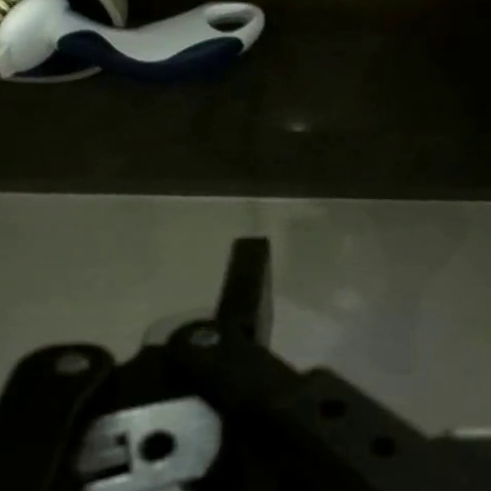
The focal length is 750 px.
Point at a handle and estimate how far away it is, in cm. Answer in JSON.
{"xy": [186, 45], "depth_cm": 40.1}
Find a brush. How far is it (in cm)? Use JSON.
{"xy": [12, 19], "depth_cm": 37.8}
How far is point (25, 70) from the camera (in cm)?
40.3
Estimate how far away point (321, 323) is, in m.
0.42
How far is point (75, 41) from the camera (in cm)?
39.7
